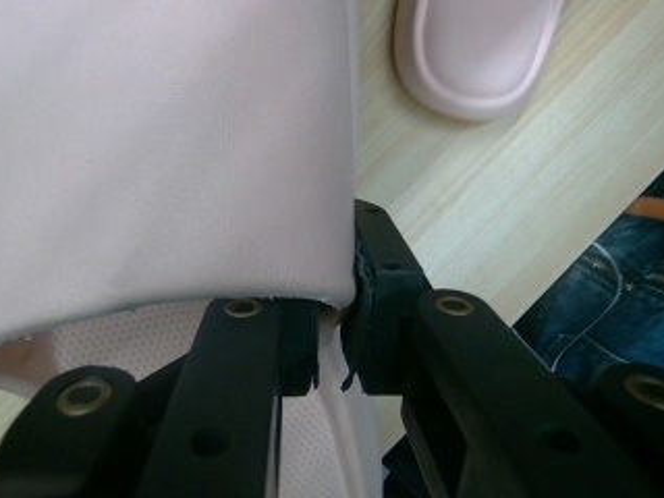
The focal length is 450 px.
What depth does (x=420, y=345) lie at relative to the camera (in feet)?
0.254

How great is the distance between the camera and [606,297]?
0.329 metres

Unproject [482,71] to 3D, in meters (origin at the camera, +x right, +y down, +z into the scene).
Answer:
(0.084, -0.100, 0.261)

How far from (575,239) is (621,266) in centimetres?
5.6

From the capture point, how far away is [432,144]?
11.52 inches

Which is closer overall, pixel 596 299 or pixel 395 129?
pixel 395 129

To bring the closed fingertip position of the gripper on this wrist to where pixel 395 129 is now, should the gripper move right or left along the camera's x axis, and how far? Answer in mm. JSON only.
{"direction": "right", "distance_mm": 44}

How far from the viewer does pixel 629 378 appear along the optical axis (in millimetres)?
66

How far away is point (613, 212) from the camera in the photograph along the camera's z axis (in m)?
0.304

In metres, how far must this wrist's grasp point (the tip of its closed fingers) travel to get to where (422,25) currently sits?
0.203

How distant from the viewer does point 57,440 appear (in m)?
0.051

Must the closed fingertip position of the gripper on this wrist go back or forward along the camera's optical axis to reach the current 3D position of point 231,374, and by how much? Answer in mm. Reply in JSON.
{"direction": "back", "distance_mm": 45}

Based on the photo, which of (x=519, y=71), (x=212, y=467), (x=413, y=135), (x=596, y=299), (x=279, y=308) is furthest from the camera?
(x=596, y=299)

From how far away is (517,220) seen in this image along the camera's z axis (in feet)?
0.982

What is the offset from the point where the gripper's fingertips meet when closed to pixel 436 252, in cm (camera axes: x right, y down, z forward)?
(7.1, 0.7, 18.8)

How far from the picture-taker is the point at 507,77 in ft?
0.867

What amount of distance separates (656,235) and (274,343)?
0.351 meters

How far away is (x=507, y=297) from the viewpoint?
30.1cm

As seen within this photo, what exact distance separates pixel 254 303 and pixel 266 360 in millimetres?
17

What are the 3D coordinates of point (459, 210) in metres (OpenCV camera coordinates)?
(0.080, -0.025, 0.296)

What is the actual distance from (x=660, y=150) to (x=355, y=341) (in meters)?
0.307

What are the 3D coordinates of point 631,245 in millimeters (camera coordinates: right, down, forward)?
(209, -2, 333)

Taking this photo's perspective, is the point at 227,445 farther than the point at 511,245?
No

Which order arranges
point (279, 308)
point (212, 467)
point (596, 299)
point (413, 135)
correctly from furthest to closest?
point (596, 299), point (413, 135), point (279, 308), point (212, 467)

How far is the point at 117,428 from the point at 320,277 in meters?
0.046

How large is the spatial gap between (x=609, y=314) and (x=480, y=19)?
21.4 centimetres

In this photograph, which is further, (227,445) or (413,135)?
(413,135)
